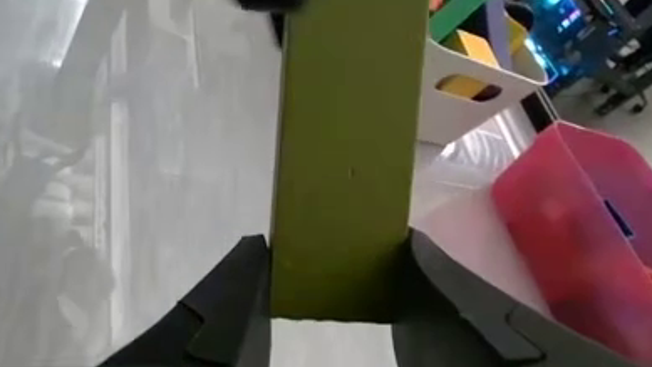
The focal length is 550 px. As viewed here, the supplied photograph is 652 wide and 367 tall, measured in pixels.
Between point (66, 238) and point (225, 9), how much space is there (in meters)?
0.212

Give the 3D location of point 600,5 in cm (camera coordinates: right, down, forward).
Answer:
(142.1, -92.7, 297.4)

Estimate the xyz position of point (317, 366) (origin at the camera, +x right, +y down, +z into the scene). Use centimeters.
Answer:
(-0.4, 8.2, 24.6)

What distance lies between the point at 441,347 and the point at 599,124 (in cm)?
378.3

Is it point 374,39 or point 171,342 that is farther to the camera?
point 374,39

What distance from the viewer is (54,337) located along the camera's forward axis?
0.603 ft

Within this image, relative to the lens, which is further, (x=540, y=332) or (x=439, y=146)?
(x=439, y=146)

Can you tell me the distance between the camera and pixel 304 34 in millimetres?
90

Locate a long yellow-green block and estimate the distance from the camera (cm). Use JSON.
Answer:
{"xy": [349, 106], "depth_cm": 9.3}

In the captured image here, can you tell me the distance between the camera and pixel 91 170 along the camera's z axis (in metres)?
0.230

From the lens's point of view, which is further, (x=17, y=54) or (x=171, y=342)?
(x=17, y=54)

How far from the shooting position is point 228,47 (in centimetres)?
33.9

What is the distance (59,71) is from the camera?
0.819ft

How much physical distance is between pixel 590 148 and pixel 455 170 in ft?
0.364

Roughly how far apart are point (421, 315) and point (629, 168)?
0.443 meters

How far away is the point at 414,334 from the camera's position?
8.8 centimetres

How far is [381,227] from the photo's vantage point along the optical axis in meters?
0.097

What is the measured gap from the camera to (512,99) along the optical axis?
385 mm
